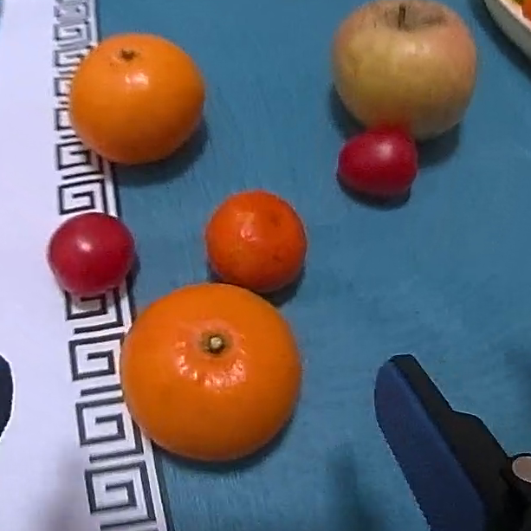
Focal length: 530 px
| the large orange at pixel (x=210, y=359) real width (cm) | 6 |
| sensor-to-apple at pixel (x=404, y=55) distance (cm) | 21 |
